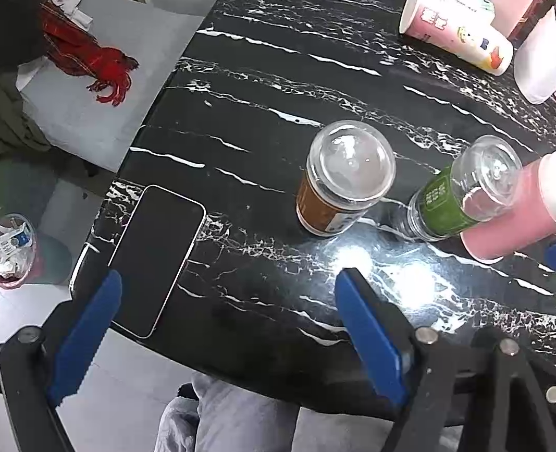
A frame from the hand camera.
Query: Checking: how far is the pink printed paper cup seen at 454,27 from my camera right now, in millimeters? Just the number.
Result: 316
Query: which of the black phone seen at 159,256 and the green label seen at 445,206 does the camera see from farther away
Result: black phone
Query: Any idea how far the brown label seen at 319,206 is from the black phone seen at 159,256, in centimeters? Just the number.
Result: 16.9
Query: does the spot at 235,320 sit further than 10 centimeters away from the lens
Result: yes
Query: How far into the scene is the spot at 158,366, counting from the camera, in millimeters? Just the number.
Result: 980
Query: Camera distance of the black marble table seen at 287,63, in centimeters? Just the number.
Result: 36.3
